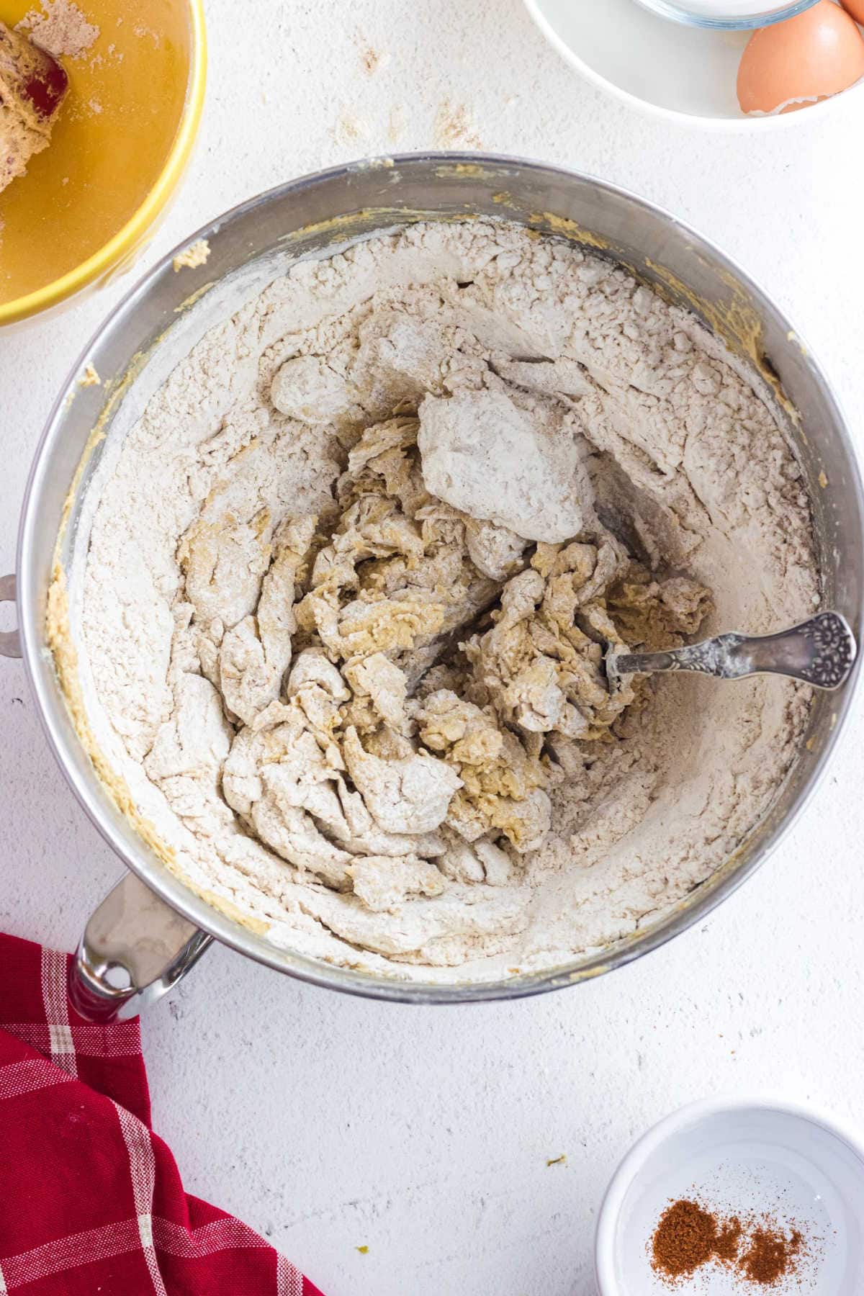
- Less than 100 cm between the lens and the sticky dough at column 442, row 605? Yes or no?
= yes
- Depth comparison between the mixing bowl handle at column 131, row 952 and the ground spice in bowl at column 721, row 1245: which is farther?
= ground spice in bowl
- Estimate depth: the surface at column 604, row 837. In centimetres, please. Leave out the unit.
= 45.2
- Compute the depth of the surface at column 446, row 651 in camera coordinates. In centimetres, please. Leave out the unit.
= 48.7
